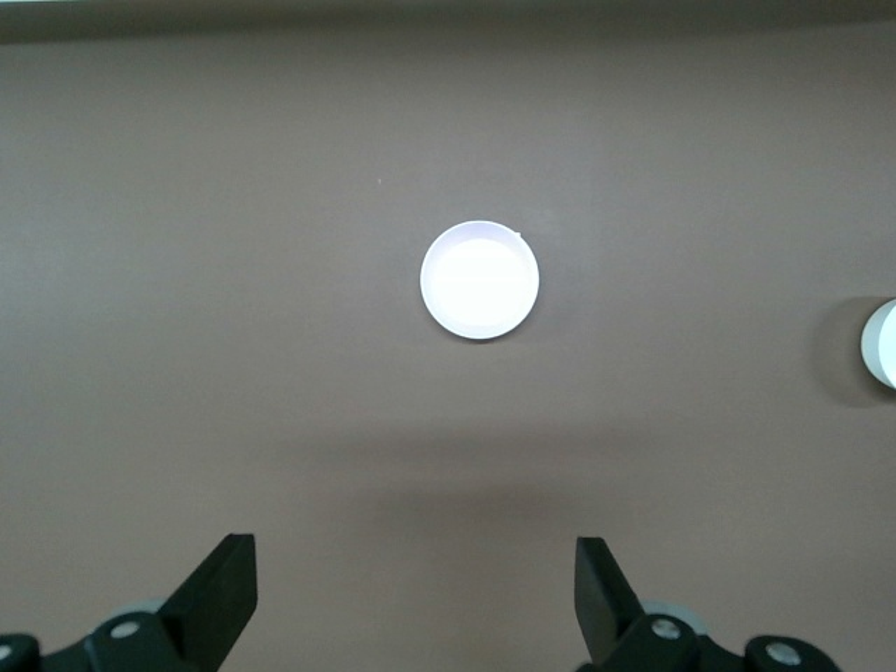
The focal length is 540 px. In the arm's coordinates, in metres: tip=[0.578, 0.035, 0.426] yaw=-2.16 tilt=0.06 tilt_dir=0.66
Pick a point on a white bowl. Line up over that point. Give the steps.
White bowl: at (480, 266)
Spot straight below the gripper: (468, 371)
Error right in the picture: about 0.015 m
Error up in the picture: about 0.114 m
Picture right, in the arm's axes = (cos(yaw), sin(yaw)) = (cos(-2.16), sin(-2.16)) = (-0.556, -0.831)
Picture up, in the arm's axes = (-sin(yaw), cos(yaw)) = (0.831, -0.556)
Move = error right * picture right + error up * picture up = 0.015 * (-0.556, -0.831) + 0.114 * (0.831, -0.556) = (0.086, -0.076) m
Target = tip + move = (0.578, 0.035) + (0.086, -0.076) = (0.664, -0.041) m
Length of the move = sqrt(0.086^2 + (-0.076)^2) = 0.115 m
Already lined up (within 0.02 m)? 0.115 >= 0.02, so no
